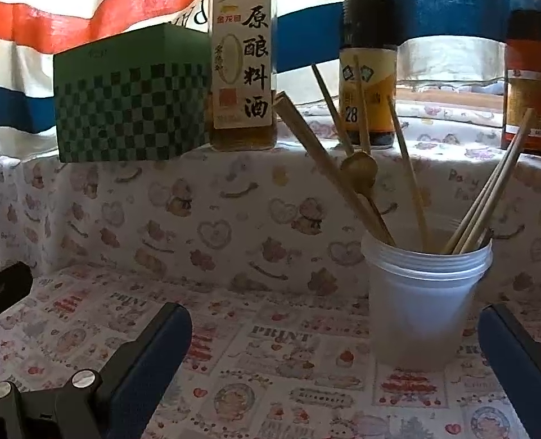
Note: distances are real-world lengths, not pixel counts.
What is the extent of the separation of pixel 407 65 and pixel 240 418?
0.323 metres

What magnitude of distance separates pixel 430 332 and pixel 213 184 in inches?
9.26

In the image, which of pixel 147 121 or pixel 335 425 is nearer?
pixel 335 425

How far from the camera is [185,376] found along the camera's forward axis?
244mm

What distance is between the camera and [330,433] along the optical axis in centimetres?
18.6

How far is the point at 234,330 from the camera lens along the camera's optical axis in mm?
301

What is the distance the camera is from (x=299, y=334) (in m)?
0.292

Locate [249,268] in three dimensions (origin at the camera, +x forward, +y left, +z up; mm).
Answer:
(356, 22, -51)

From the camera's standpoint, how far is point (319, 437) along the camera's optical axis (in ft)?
0.604

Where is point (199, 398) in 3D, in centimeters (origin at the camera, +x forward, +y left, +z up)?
(22.2, 5.6, -12.7)

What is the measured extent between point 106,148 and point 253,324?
0.237 meters

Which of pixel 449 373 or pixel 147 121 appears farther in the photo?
pixel 147 121

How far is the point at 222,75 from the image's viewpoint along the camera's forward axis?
0.313 meters

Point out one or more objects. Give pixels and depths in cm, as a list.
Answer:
- table (314, 434): 18.7 cm
- wooden spoon (359, 168): 22.4 cm
- white plastic cup (422, 310): 20.8 cm

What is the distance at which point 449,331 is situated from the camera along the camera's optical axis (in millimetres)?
214

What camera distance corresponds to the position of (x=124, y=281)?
39.0cm

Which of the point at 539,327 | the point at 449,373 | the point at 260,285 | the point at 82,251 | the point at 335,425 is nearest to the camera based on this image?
the point at 335,425

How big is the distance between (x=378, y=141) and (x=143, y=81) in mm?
239
